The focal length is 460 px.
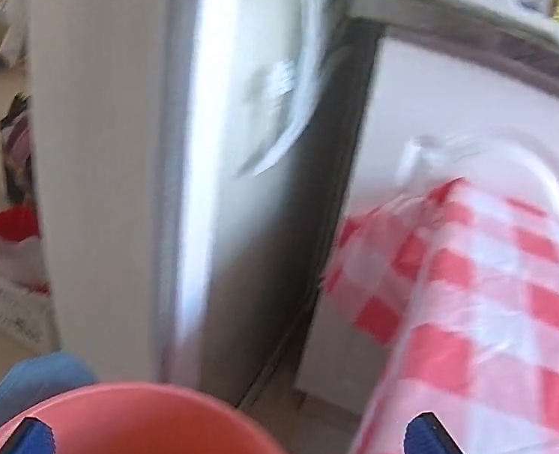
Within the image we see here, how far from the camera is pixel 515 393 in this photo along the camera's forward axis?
26.2 cm

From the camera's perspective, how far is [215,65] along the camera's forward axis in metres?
0.318

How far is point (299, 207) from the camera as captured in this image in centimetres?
77.5

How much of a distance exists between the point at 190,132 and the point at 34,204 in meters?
1.000

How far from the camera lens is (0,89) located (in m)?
2.590

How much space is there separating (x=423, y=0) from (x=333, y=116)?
299mm

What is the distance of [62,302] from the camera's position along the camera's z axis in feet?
1.843

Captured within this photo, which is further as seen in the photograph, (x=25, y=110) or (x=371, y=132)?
(x=25, y=110)

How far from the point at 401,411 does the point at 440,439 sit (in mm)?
158

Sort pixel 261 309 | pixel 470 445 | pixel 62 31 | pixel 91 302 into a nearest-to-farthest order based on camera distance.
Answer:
pixel 470 445, pixel 62 31, pixel 91 302, pixel 261 309

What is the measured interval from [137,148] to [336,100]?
462mm

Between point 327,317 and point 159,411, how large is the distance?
1.477 ft

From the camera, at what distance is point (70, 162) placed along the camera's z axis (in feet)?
1.418

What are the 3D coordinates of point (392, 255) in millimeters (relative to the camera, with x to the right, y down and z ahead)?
(149, 35, 597)

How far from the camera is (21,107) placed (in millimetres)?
1257

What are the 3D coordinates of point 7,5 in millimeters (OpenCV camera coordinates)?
(-817, -738, 1150)

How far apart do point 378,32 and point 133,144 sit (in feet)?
1.166

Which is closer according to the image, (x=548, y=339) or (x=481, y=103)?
(x=548, y=339)

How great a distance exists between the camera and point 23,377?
1.013 feet

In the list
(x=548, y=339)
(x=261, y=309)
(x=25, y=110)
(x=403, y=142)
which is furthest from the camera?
(x=25, y=110)

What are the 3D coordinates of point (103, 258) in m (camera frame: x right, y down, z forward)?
(-0.179, 0.030, 0.447)

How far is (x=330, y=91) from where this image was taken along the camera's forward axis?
70.0 cm

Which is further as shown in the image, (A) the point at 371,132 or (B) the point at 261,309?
(B) the point at 261,309
